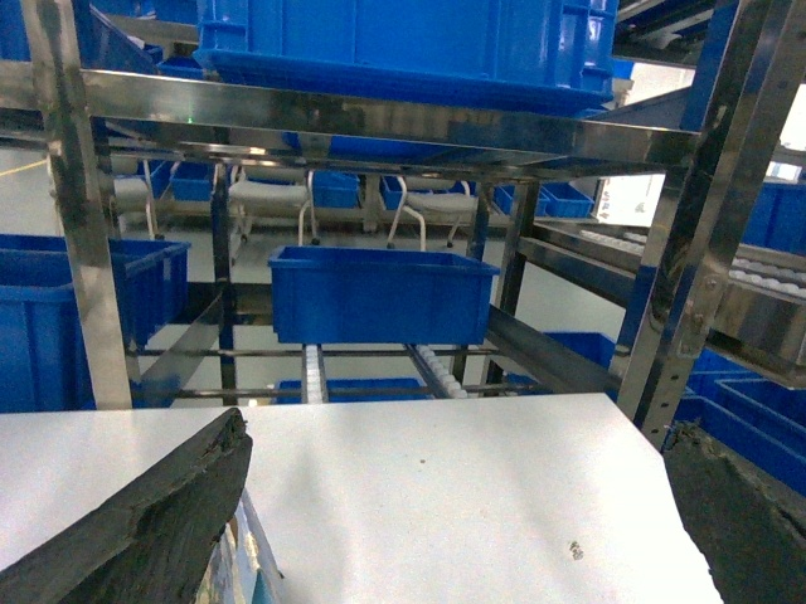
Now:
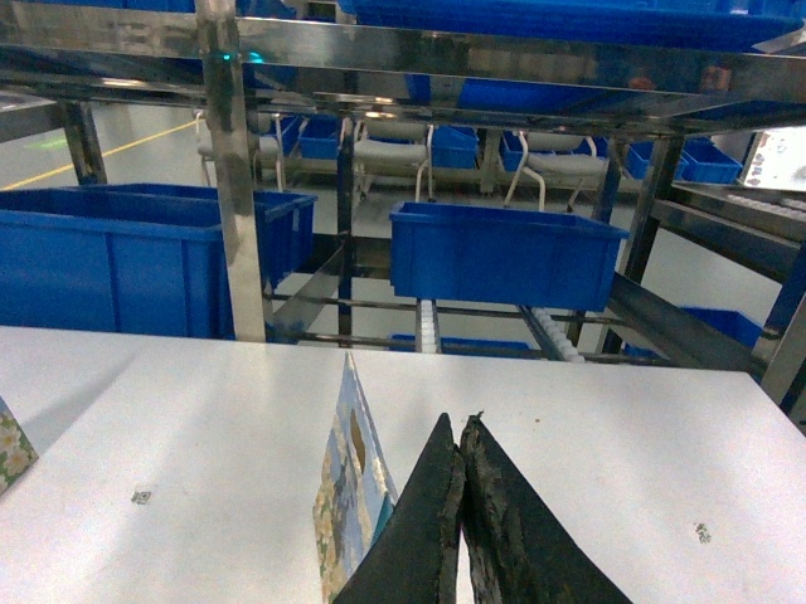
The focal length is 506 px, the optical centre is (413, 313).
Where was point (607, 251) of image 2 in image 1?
[481, 287]
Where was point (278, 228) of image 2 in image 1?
[146, 280]
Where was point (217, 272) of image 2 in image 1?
[71, 333]
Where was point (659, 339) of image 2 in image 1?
[533, 366]
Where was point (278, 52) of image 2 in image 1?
[132, 106]
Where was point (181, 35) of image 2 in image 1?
[16, 85]
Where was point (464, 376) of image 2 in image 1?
[349, 424]
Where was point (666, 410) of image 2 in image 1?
[540, 437]
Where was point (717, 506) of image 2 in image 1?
[587, 523]
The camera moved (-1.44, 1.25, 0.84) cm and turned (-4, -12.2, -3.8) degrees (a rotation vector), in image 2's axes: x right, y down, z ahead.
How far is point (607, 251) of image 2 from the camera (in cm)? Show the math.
In image 1: (481, 287)
Lens distortion: small
Without the rotation = (481, 287) rotated by (4, 12.2, 3.8) degrees = (599, 257)
Parallax in x = 599 - 607 = -8 px, too small to triangulate
Estimated depth: about 100.6 cm
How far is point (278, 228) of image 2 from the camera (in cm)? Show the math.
In image 1: (146, 280)
Lens distortion: small
Without the rotation = (146, 280) rotated by (4, 12.2, 3.8) degrees = (274, 235)
Parallax in y = 235 - 228 = 7 px, too small to triangulate
Estimated depth: about 100.3 cm
